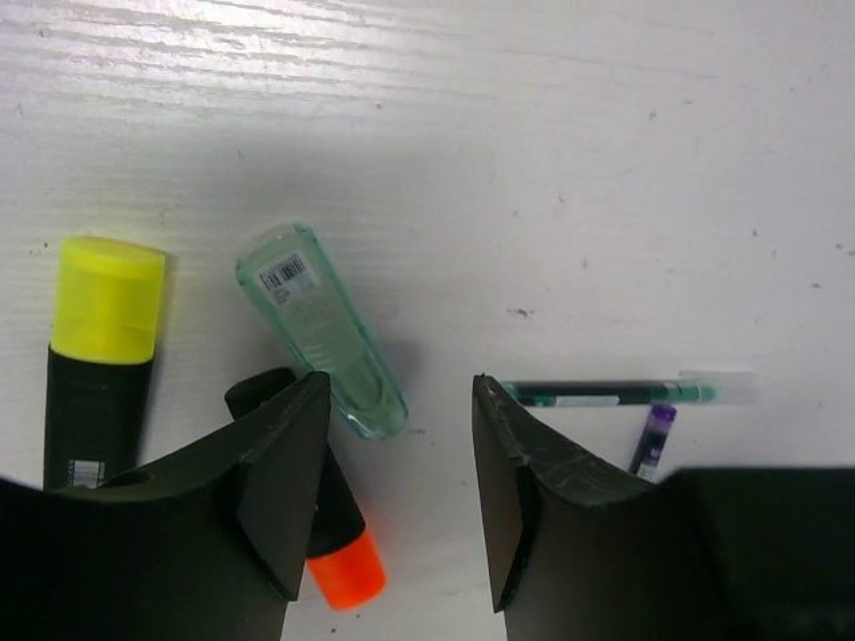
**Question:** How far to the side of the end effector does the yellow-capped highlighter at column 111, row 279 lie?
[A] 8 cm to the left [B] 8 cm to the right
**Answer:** A

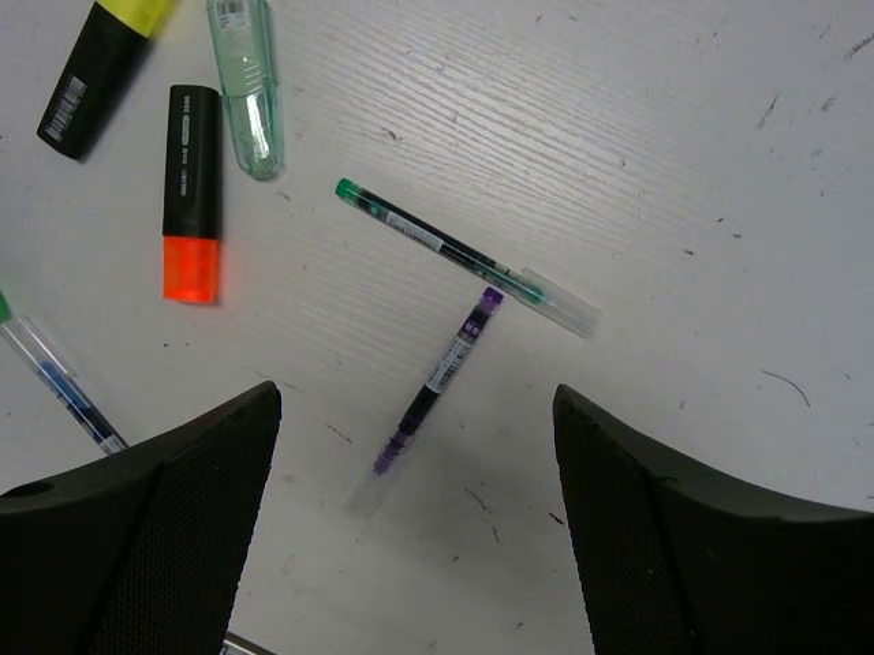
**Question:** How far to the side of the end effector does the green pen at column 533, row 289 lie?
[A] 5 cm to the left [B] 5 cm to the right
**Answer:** B

